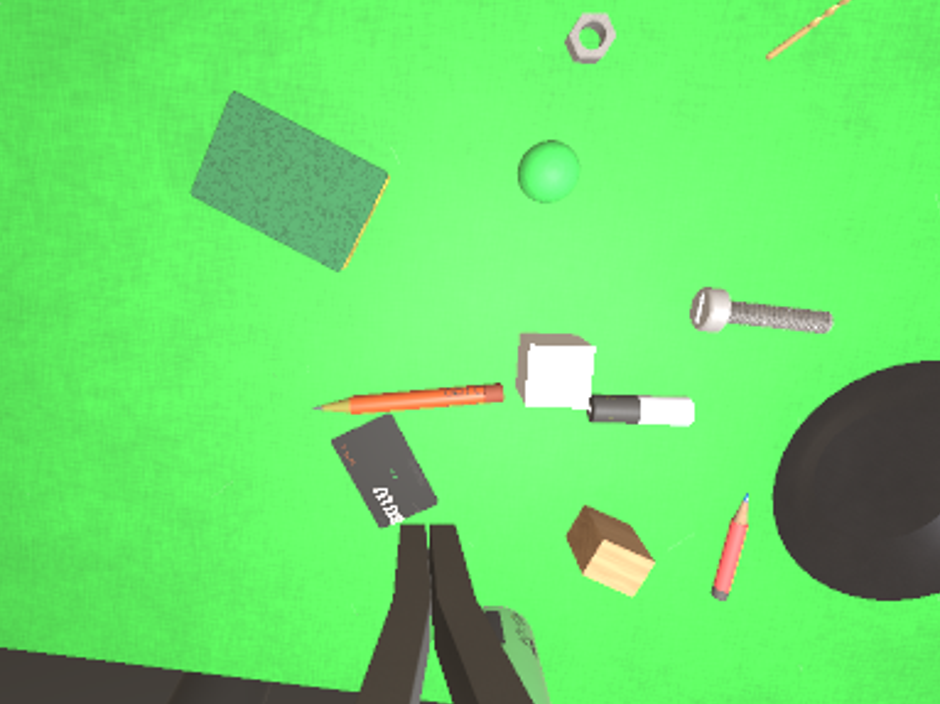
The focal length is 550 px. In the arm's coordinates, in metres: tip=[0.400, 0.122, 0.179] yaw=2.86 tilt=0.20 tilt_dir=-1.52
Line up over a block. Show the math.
Block: at (609, 550)
Going straight down, the gripper lands at: (426, 334)
Error right in the picture ≈ 0.131 m
Error up in the picture ≈ -0.143 m
Picture right, in the arm's axes = (cos(yaw), sin(yaw)) = (cos(2.86), sin(2.86)) = (-0.961, 0.278)
Picture up, in the arm's axes = (-sin(yaw), cos(yaw)) = (-0.278, -0.961)
Move = error right × picture right + error up × picture up = 0.131 × (-0.961, 0.278) + (-0.143) × (-0.278, -0.961) = (-0.086, 0.174) m
Goal = tip + move = (0.400, 0.122) + (-0.086, 0.174) = (0.314, 0.296) m
Distance to move = √((-0.086)² + 0.174²) = 0.194 m
Already lined up (within 0.02 m)? 0.194 ≥ 0.02, so no
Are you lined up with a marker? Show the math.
Marker: at (418, 398)
Going straight down, the gripper lands at: (426, 334)
Error right in the picture ≈ -0.005 m
Error up in the picture ≈ -0.046 m
Picture right, in the arm's axes = (cos(yaw), sin(yaw)) = (cos(2.86), sin(2.86)) = (-0.961, 0.278)
Picture up, in the arm's axes = (-sin(yaw), cos(yaw)) = (-0.278, -0.961)
Move = error right × picture right + error up × picture up = -0.005 × (-0.961, 0.278) + (-0.046) × (-0.278, -0.961) = (0.018, 0.043) m
Goal = tip + move = (0.400, 0.122) + (0.018, 0.043) = (0.418, 0.165) m
Distance to move = √(0.018² + 0.043²) = 0.047 m
Lined up (within 0.02 m)? 0.047 ≥ 0.02, so no
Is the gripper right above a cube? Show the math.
Cube: at (553, 369)
Going straight down, the gripper lands at: (426, 334)
Error right in the picture ≈ 0.085 m
Error up in the picture ≈ -0.014 m
Picture right, in the arm's axes = (cos(yaw), sin(yaw)) = (cos(2.86), sin(2.86)) = (-0.961, 0.278)
Picture up, in the arm's axes = (-sin(yaw), cos(yaw)) = (-0.278, -0.961)
Move = error right × picture right + error up × picture up = 0.085 × (-0.961, 0.278) + (-0.014) × (-0.278, -0.961) = (-0.078, 0.037) m
Goal = tip + move = (0.400, 0.122) + (-0.078, 0.037) = (0.322, 0.159) m
Distance to move = √((-0.078)² + 0.037²) = 0.086 m
Lined up (within 0.02 m)? 0.086 ≥ 0.02, so no
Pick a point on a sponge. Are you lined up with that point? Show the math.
Sponge: at (288, 182)
Going straight down, the gripper lands at: (426, 334)
Error right in the picture ≈ -0.093 m
Error up in the picture ≈ 0.107 m
Picture right, in the arm's axes = (cos(yaw), sin(yaw)) = (cos(2.86), sin(2.86)) = (-0.961, 0.278)
Picture up, in the arm's axes = (-sin(yaw), cos(yaw)) = (-0.278, -0.961)
Move = error right × picture right + error up × picture up = -0.093 × (-0.961, 0.278) + 0.107 × (-0.278, -0.961) = (0.060, -0.129) m
Goal = tip + move = (0.400, 0.122) + (0.060, -0.129) = (0.460, -0.007) m
Distance to move = √(0.060² + (-0.129)²) = 0.142 m
Lined up (within 0.02 m)? 0.142 ≥ 0.02, so no
